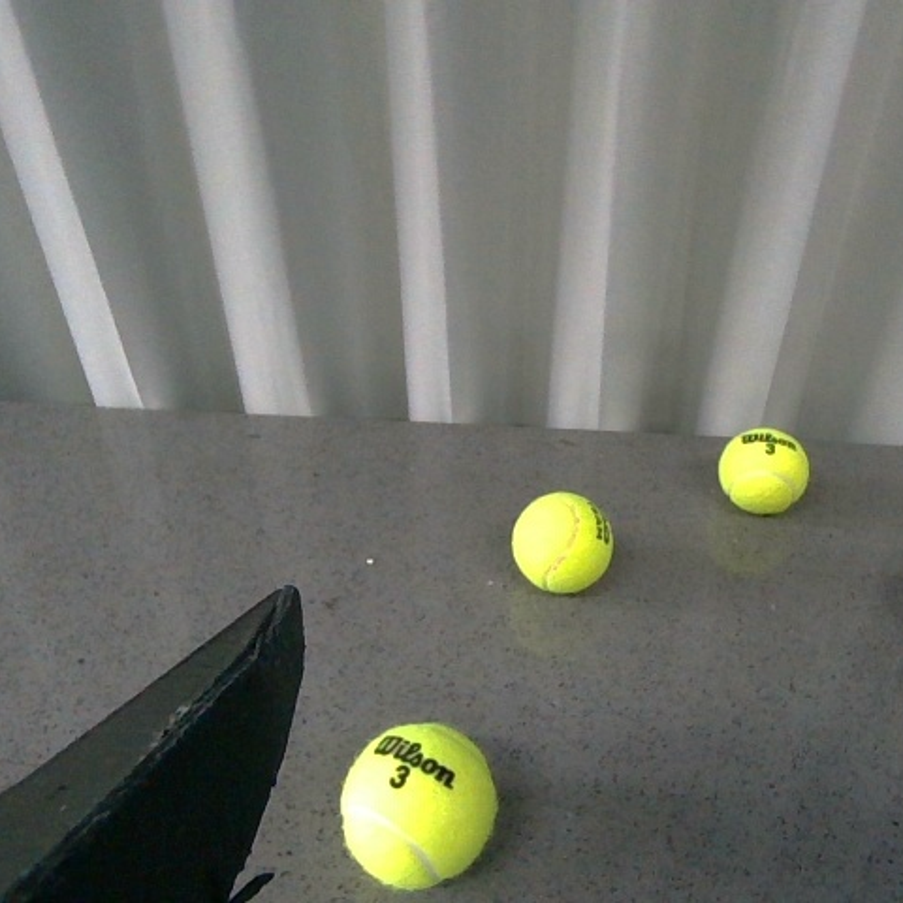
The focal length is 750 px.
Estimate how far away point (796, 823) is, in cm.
37.1
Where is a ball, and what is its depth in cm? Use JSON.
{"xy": [420, 804], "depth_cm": 30.6}
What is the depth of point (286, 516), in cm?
56.4
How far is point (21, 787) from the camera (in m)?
0.064
